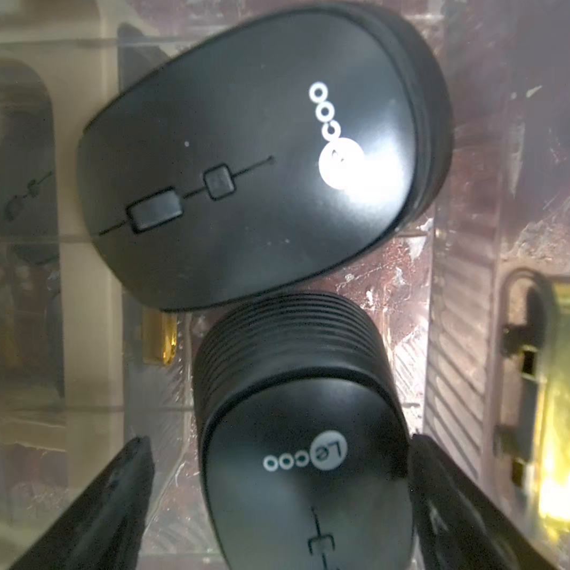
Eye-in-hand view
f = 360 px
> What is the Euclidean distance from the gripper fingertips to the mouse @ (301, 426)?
Looks like 0.5 in.
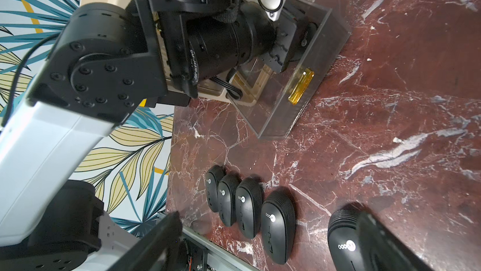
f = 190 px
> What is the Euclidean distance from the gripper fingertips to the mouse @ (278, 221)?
Looks like 8.8 in.
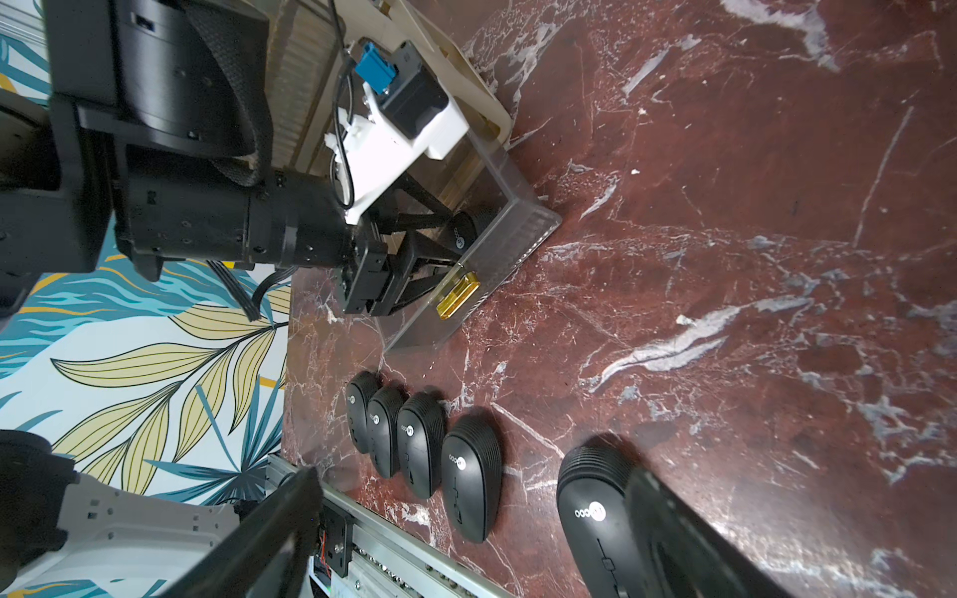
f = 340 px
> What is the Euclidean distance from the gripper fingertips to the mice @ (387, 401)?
Looks like 12.5 in.
